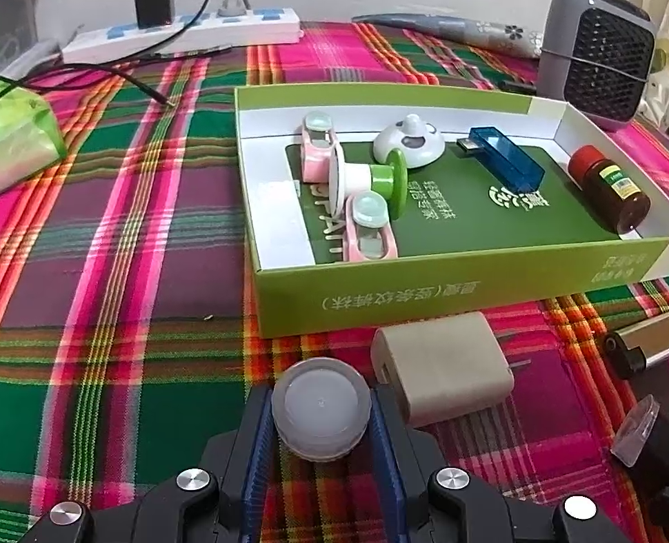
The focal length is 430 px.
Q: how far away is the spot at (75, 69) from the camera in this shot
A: Somewhere near 13.6 in.
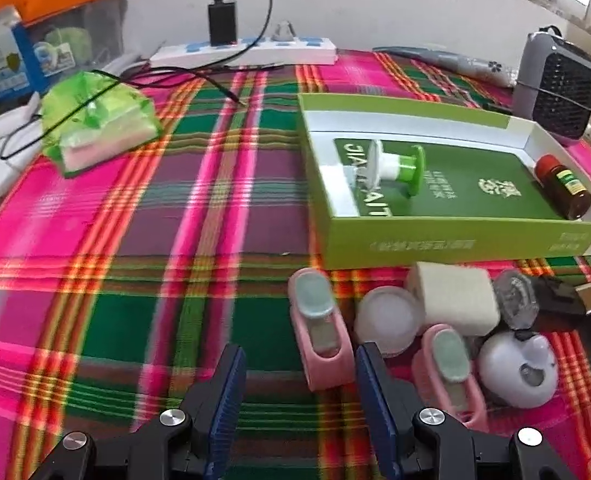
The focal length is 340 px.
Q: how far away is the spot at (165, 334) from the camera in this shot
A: Somewhere near 5.6 in.
